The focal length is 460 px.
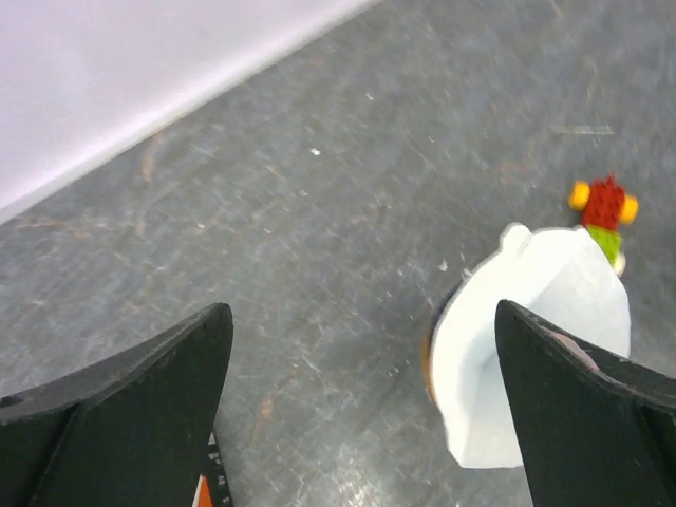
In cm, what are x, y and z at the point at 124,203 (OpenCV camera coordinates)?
(-25.3, -6.0, 55.9)

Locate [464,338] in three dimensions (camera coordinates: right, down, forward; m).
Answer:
(0.062, 0.042, 0.220)

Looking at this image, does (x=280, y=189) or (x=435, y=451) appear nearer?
(x=435, y=451)

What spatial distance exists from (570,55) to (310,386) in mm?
495

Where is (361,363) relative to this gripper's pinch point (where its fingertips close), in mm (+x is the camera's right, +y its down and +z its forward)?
(17, 91, 308)

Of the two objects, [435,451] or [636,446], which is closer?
[636,446]

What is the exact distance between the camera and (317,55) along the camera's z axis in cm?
59.2

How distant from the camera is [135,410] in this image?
3.52 inches

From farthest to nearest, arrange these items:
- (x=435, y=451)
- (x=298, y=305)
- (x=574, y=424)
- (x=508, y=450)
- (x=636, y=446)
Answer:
(x=298, y=305), (x=435, y=451), (x=508, y=450), (x=574, y=424), (x=636, y=446)

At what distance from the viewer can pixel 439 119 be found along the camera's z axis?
0.535 meters

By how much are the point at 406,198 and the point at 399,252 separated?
6.5 centimetres

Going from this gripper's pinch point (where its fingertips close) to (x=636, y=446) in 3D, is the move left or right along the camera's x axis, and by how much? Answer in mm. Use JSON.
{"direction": "right", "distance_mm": 39}

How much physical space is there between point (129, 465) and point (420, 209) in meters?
0.444

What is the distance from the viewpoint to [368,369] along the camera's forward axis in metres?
0.455

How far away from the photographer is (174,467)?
0.107 meters

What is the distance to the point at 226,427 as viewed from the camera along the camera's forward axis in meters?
0.457

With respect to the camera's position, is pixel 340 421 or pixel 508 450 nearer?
pixel 508 450

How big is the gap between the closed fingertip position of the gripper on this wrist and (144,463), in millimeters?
76

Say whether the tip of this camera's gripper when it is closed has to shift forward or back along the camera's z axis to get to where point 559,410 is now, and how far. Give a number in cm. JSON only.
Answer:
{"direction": "back", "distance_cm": 5.3}

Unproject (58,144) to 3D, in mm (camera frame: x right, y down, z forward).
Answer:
(-333, -131, 565)

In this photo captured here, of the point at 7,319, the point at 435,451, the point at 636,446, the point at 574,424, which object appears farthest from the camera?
the point at 7,319

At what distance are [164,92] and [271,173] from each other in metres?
0.180

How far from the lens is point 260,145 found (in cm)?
55.8

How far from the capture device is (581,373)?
0.282 feet

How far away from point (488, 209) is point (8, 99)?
52.0 cm

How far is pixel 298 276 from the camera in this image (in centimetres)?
49.7

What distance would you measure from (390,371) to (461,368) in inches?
9.53
